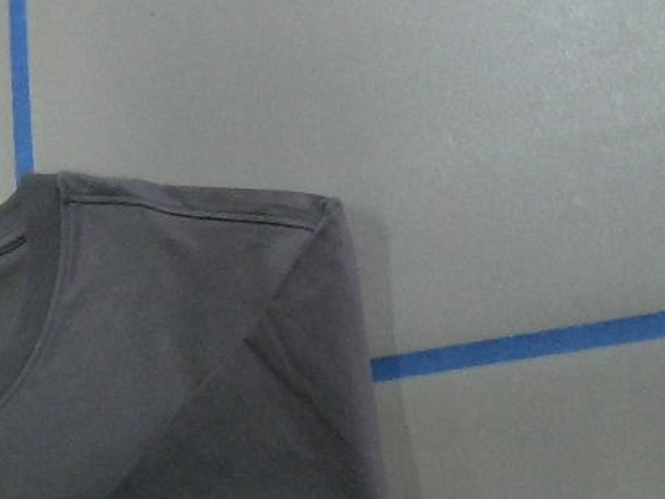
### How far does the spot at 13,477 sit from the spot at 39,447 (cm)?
1.8 cm

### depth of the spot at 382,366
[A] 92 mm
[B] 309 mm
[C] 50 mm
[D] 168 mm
[B]

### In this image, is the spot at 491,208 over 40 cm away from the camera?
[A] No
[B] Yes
[A]

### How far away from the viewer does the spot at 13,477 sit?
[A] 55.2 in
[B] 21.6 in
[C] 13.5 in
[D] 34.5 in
[C]

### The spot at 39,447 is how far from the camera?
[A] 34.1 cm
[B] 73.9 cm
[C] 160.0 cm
[A]

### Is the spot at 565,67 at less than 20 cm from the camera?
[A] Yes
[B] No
[B]

